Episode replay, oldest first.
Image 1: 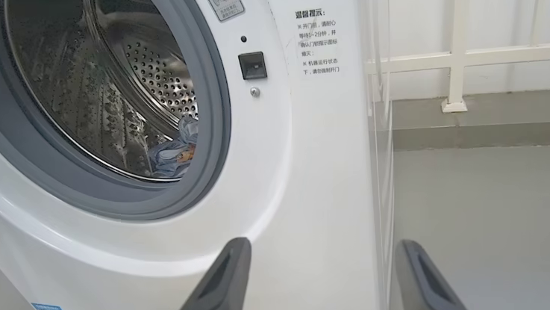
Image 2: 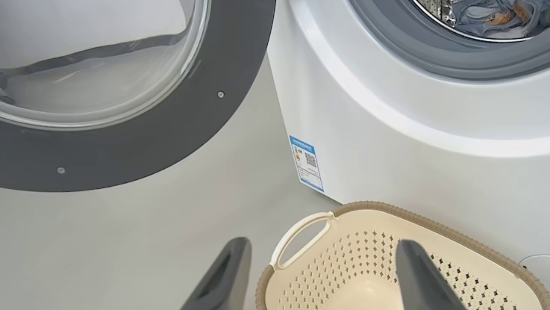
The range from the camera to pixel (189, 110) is 45.1 cm.
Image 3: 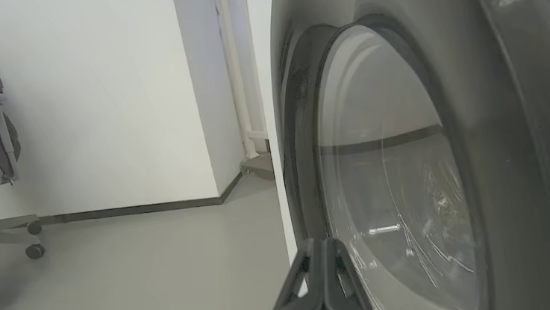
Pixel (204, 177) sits 162.9 cm from the camera.
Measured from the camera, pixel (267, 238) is 126.0 cm away.
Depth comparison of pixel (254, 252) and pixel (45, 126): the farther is pixel (45, 126).
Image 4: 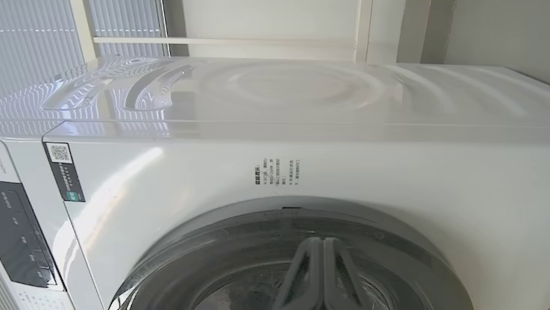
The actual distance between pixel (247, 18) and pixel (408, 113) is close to 78.8 cm.
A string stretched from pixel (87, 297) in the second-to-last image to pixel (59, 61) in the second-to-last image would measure 102.7 cm.
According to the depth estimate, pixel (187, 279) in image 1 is 45.0 cm from the camera.
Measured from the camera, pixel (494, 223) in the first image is 68.8 cm away.
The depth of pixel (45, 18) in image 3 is 159.5 cm.
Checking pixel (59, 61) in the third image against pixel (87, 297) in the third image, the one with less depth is pixel (87, 297) in the third image.
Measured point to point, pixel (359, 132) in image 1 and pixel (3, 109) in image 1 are 41.5 cm apart.
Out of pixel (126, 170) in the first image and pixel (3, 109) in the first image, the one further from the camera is pixel (126, 170) in the first image.
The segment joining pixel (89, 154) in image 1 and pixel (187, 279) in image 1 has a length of 22.2 cm.
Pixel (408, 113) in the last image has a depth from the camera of 42.6 cm.
